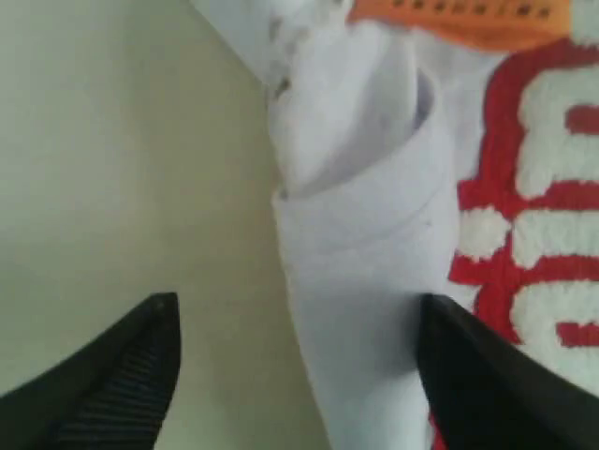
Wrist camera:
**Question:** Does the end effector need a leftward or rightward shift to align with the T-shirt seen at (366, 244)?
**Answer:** Right, that's it.

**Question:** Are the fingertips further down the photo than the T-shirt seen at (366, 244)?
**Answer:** Yes.

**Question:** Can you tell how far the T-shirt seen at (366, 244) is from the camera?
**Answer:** Approximately 11.6 cm.

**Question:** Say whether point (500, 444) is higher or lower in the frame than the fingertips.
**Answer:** Point (500, 444) is lower in the frame.

